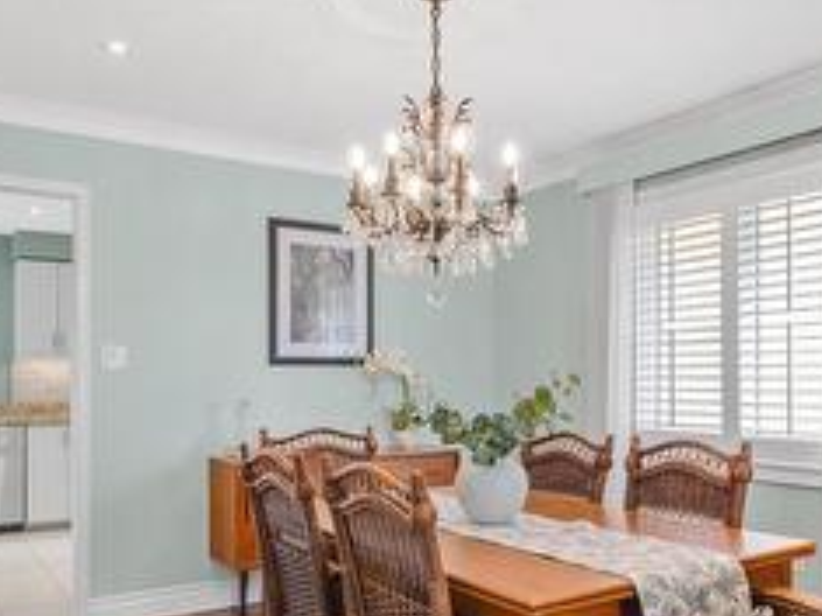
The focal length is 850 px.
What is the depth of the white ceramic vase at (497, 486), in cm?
261.9
